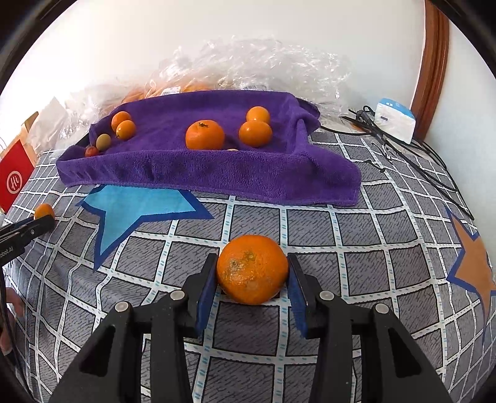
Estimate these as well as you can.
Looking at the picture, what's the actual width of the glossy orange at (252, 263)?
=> 3.8 cm
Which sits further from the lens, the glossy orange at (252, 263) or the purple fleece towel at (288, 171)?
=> The purple fleece towel
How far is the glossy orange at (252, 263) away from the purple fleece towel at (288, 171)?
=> 8.0 cm
